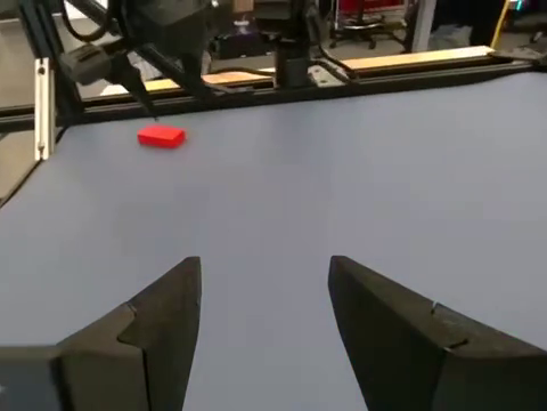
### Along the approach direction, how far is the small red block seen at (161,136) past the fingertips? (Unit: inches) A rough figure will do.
15 inches.

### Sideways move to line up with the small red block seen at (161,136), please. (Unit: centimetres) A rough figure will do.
10 centimetres to the left.

